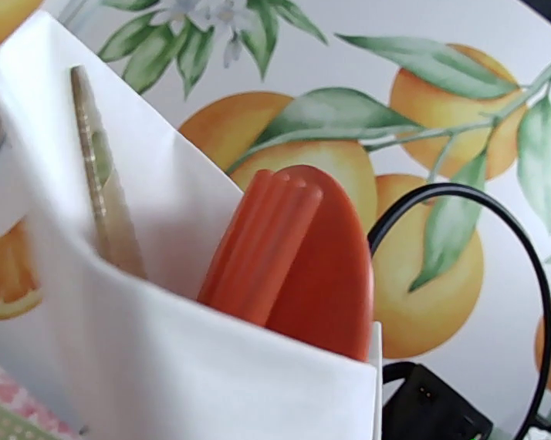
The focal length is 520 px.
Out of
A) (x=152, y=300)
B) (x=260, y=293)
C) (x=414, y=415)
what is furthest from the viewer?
(x=414, y=415)

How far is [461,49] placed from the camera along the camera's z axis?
0.70 metres

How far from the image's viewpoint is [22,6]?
0.64 metres

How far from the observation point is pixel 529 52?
695 mm

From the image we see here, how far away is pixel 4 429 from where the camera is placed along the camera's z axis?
46.7 cm

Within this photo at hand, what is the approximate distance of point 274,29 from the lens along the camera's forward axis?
2.397ft

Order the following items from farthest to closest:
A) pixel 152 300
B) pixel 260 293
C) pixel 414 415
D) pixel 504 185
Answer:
pixel 504 185 > pixel 414 415 > pixel 260 293 > pixel 152 300

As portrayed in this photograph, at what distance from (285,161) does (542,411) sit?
0.53 metres

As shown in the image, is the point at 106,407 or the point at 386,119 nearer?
the point at 106,407

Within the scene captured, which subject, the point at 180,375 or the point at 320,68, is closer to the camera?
the point at 180,375

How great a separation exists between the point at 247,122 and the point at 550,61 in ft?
1.57

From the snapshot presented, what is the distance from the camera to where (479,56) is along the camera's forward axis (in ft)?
2.30

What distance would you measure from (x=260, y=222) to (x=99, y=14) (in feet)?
2.68

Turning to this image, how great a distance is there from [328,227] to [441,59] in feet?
2.37

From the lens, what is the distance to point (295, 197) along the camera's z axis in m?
0.07

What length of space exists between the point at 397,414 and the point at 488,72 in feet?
2.01

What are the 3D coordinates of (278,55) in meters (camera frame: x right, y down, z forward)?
(0.006, -0.240, 0.728)

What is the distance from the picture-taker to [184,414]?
45 mm

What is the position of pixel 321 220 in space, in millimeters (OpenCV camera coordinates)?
(6, 0, 70)

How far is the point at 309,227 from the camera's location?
69 mm

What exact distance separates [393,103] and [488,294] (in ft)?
0.98

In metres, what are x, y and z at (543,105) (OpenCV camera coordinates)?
(0.401, -0.184, 0.690)

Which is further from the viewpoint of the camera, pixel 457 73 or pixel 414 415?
pixel 457 73
